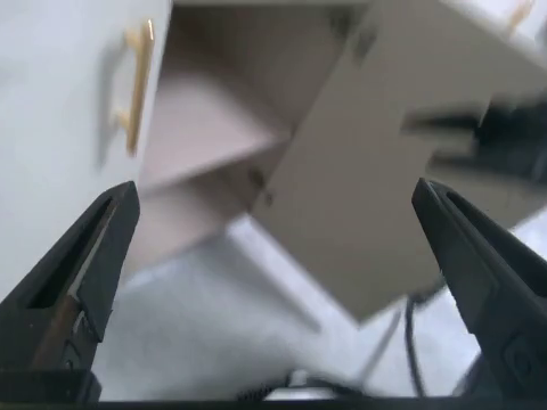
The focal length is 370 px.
If you measured straight from the spot at (246, 54) to the spot at (438, 37) with a ruler, what would you get? A rough figure will do. Write numbers in words. Answer: Thirty-nine centimetres
Depth estimate for the spot at (269, 305), please. A rough figure will do. Write numbers in words. Answer: One hundred centimetres
Report the point-to-point distance between the spot at (267, 260) and the spot at (393, 281). A rough figure will do. Write numbers in words. Answer: Thirty-seven centimetres
Distance of the spot at (438, 37) from camera < 130 centimetres? (yes/no) Answer: Yes
Can you tell how far the spot at (246, 54) is from the camera? A rough figure will do. Write numbers in words. Answer: Eighty centimetres
Camera distance of the spot at (393, 281)? A rough figure will do. Write numbers in words. Answer: Eighty-three centimetres
Find the distance between the spot at (491, 297) and the camera. A rough figure will do. Write numbers in words. Answer: Nine centimetres
